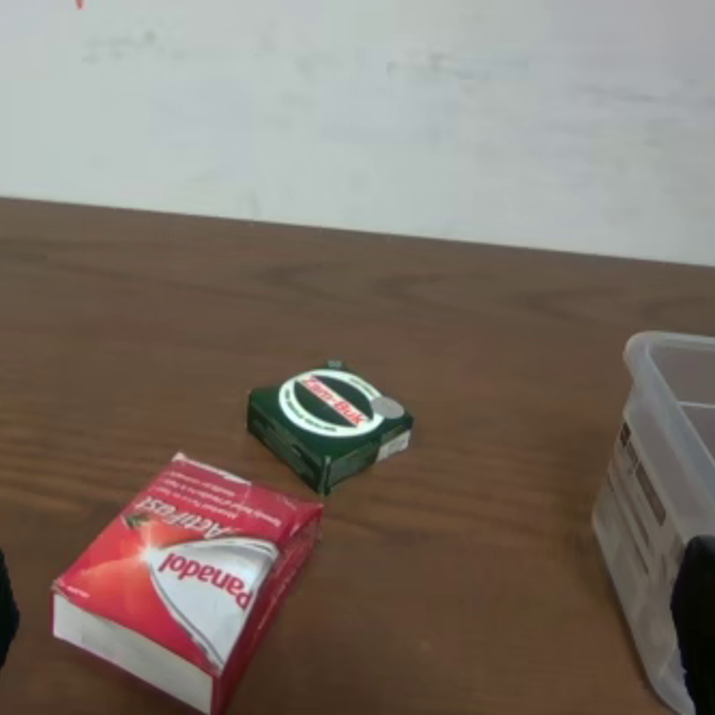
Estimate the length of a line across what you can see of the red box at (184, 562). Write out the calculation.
Actual span ~ 8.2 cm
Edges: (129, 671), (230, 475)
Apparent span = sqrt((230 - 129)**2 + (671 - 475)**2) = 220 px
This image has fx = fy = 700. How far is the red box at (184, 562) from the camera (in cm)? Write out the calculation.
Distance = focal length * actual span / apparent span = 700 * 8.2 / 220 = 26.1 cm
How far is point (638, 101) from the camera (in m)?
0.557
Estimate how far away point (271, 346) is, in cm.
45.2
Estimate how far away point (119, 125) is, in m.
0.580
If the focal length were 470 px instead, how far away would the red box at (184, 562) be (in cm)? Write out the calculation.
Distance = focal length * actual span / apparent span = 470 * 8.2 / 220 = 17.5 cm
